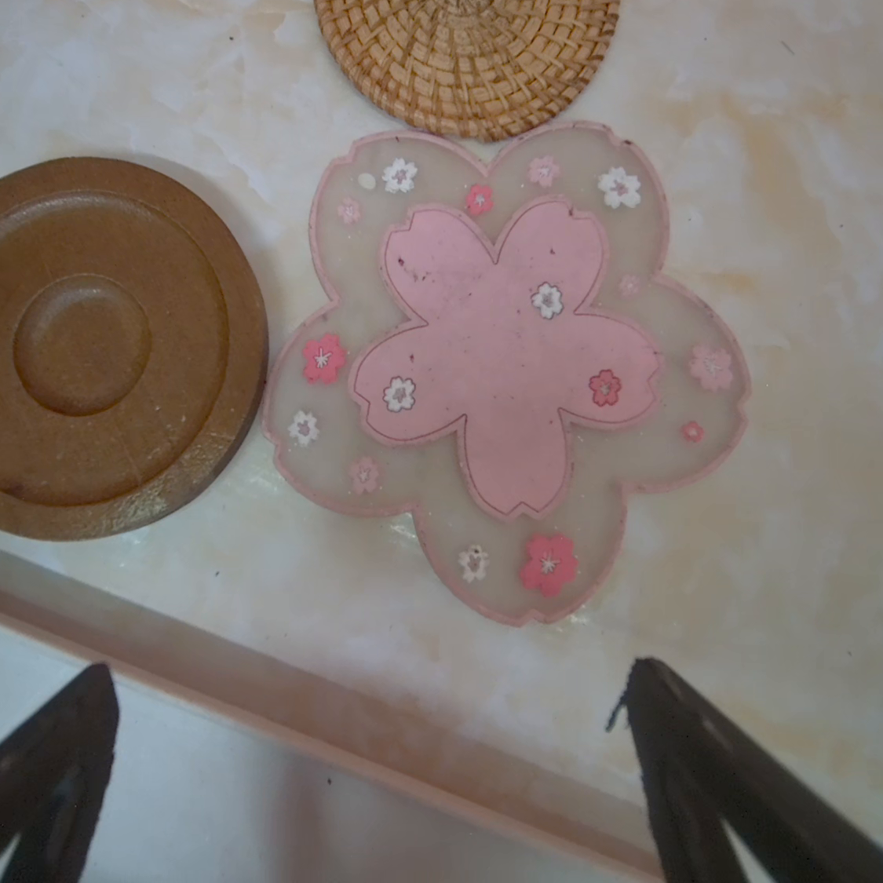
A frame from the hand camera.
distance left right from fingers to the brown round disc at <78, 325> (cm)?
9.1 cm to the left or so.
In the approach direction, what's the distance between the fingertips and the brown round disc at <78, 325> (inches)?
About 3.7 in, forward only.
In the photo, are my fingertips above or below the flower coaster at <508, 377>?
The fingertips appear below the flower coaster at <508, 377> in the photo.
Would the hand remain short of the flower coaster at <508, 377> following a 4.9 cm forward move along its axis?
Yep.
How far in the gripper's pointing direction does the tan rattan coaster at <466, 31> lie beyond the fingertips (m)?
The tan rattan coaster at <466, 31>: 0.155 m.
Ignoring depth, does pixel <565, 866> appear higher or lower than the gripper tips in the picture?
In the picture, pixel <565, 866> appears lower than the gripper tips.
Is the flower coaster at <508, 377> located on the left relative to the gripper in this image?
Nope.
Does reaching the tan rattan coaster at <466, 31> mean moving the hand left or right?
My answer: right.
